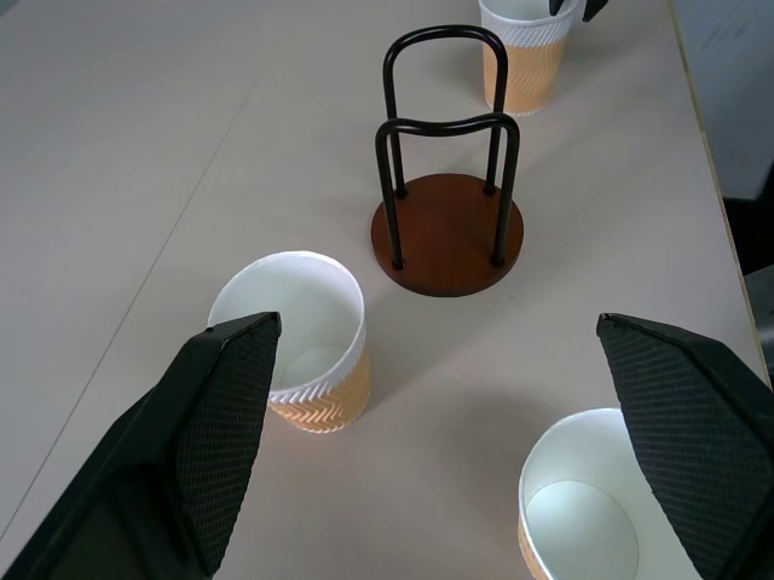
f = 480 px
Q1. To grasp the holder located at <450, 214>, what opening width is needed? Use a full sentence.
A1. The holder located at <450, 214> is approximately 2.7 inches in width.

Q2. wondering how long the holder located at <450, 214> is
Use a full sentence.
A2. The longest measurement of the holder located at <450, 214> is around 6.0 inches.

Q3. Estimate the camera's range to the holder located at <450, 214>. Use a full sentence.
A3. Measured from the camera, the holder located at <450, 214> is 13.1 inches away.

